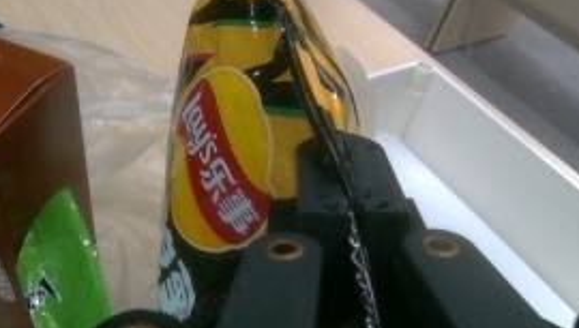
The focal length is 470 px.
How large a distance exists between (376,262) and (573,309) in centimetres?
37.7

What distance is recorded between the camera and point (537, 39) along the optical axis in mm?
2210

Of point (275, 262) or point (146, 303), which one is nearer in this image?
point (275, 262)

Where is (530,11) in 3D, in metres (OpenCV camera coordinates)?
(0.814, -0.514, 1.537)

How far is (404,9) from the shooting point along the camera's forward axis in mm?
2120

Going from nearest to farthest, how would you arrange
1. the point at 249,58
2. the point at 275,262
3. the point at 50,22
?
1. the point at 275,262
2. the point at 249,58
3. the point at 50,22

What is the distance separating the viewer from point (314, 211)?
0.264 ft

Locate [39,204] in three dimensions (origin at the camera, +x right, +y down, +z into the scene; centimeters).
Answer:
(-9.4, 1.5, 17.5)

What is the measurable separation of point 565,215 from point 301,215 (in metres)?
0.357

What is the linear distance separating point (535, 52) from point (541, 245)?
2.042 meters

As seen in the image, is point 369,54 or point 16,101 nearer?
point 16,101

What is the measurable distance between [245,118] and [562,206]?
331 mm

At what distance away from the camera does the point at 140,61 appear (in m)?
0.471

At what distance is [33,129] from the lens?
15.5 centimetres

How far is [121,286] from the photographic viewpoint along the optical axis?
12.16 inches

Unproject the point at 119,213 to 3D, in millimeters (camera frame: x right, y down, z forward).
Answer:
(-125, 36, 344)

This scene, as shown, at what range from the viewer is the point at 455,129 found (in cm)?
42.0

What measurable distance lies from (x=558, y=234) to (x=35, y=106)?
378mm

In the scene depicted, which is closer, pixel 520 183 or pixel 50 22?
pixel 520 183

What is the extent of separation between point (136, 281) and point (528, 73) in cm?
205.0

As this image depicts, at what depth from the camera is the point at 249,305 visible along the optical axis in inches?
2.38

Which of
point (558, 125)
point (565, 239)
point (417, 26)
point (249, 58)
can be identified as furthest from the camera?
point (417, 26)

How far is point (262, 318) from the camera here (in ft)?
0.191
